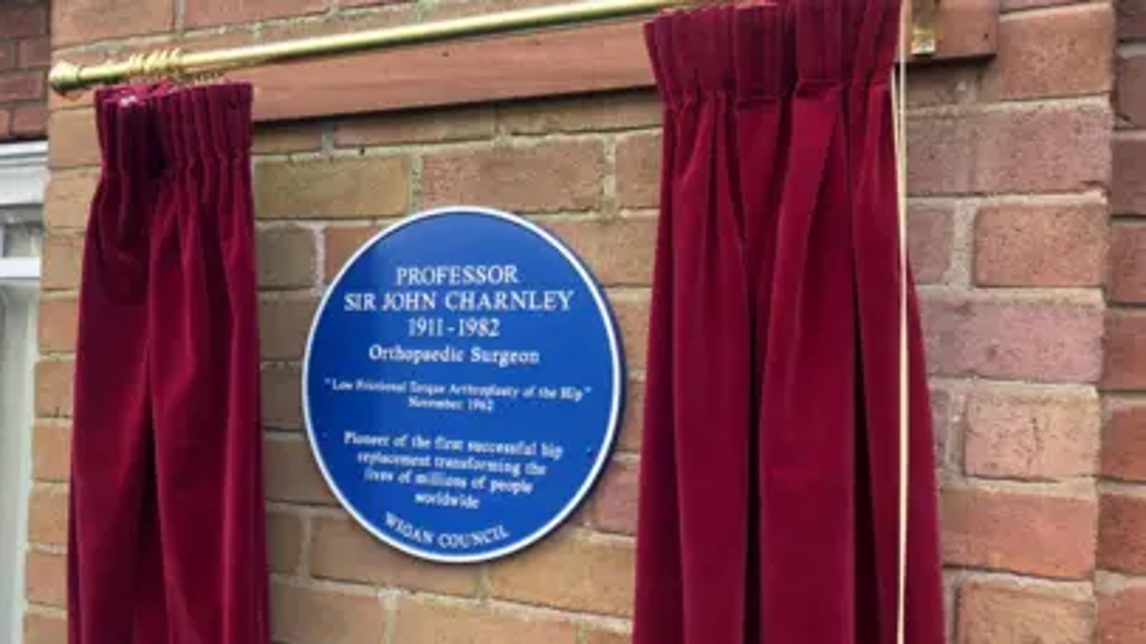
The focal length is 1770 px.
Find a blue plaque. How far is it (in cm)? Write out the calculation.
Pixel: (464, 385)
Opposite edges: (447, 560), (478, 210)
Apparent size = sqrt((478 - 447)**2 + (560 - 210)**2) = 351 px
Real size ~ 35.8 cm
Distance from the camera = focal length * real size / apparent size = 1770 * 35.8 / 351 = 180.5 cm
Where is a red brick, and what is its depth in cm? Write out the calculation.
Pixel: (1011, 151)
Opposite edges: (910, 156), (1107, 145)
Apparent size = sqrt((1107 - 910)**2 + (156 - 145)**2) = 197 px
Real size ~ 17.9 cm
Distance from the camera = focal length * real size / apparent size = 1770 * 17.9 / 197 = 160.8 cm
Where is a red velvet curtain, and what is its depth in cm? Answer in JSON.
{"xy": [170, 419], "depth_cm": 182.0}
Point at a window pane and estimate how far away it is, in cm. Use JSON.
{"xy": [1, 467], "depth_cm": 292.4}
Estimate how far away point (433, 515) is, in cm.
181.5
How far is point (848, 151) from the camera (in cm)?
154.7
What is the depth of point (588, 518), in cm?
175.2
